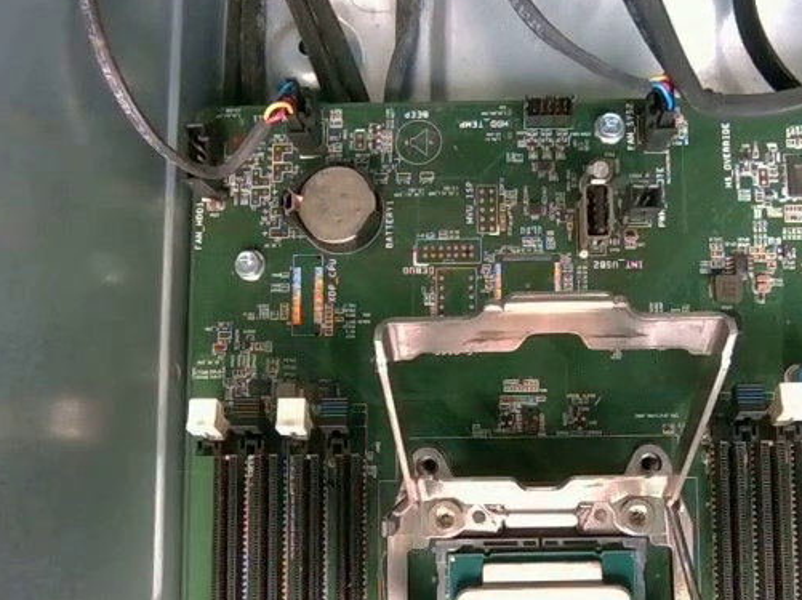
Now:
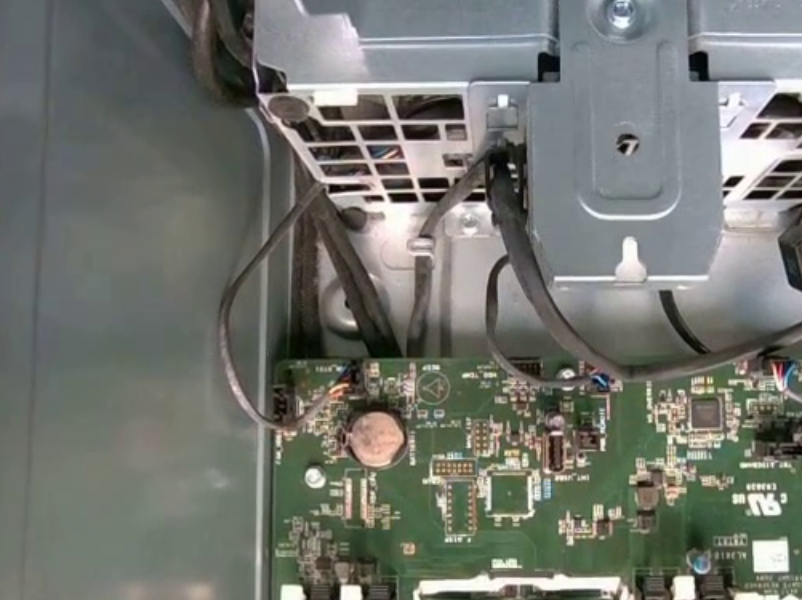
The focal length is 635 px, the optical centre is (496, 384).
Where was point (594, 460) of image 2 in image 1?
[649, 239]
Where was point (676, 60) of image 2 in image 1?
out of view
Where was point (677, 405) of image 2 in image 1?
[767, 164]
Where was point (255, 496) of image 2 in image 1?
[160, 284]
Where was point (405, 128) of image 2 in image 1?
out of view
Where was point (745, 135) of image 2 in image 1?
out of view
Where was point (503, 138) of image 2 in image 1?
out of view
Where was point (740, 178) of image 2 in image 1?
out of view
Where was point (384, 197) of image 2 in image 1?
out of view
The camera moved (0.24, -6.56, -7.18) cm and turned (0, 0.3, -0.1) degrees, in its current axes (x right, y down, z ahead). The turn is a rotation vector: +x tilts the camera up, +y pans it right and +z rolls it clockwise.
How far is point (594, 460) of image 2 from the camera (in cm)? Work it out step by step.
Match in image 1: (649, 239)
Lens distortion: small
Without the rotation = (649, 239) rotated by (0, -0.3, 0.1) degrees = (646, 239)
Disparity in y = 239 - 460 = -221 px
Pixels from centre = 239 - 384 = -145 px
Depth = (focal length · move down - pixels from centre · move ahead) / disparity = (635 · (-6.56) - (-145) · (-7.18)) / (-221) = (-4165.6 - 1041.1) / (-221) = -5206.7 / (-221) = 23.6 cm
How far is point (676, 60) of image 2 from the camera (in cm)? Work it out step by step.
Match in image 1: out of view, so can't triangulate
Depth by eye ≈ 16.2 cm
